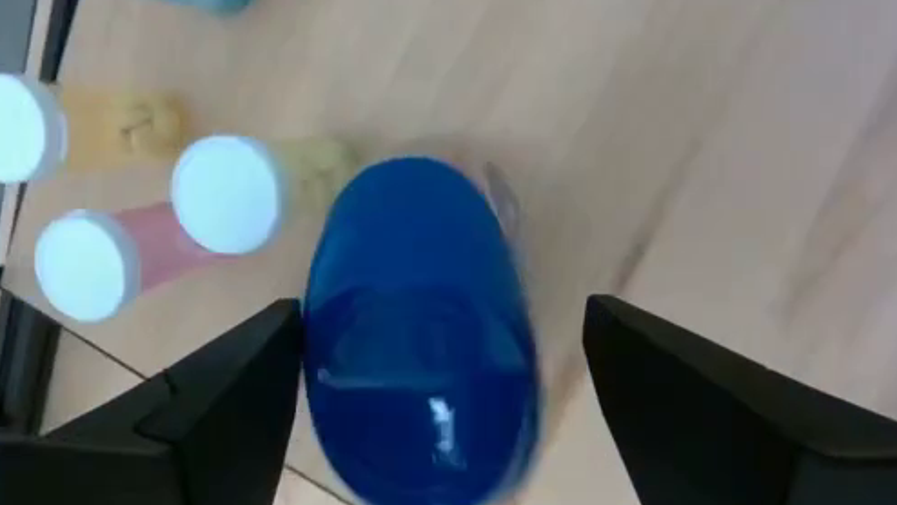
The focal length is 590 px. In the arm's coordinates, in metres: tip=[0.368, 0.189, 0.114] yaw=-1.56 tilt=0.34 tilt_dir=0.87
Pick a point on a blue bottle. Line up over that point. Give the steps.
Blue bottle: pixel (422, 371)
Spot straight below the gripper: (443, 324)
Gap right in the picture: about 0.000 m
Gap up in the picture: about -0.002 m
Picture right, in the arm's axes = (cos(yaw), sin(yaw)) = (cos(-1.56), sin(-1.56)) = (0.011, -1.000)
Picture up, in the arm's axes = (-sin(yaw), cos(yaw)) = (1.000, 0.011)
Move = gap right * picture right + gap up * picture up = 0.000 * (0.011, -1.000) + (-0.002) * (1.000, 0.011) = (-0.002, 0.000) m
Goal = tip + move = (0.368, 0.189) + (-0.002, 0.000) = (0.366, 0.189) m
Length of the move = sqrt((-0.002)^2 + 0.000^2) = 0.002 m
Already lined up (within 0.02 m)? 0.002 < 0.02, so yes
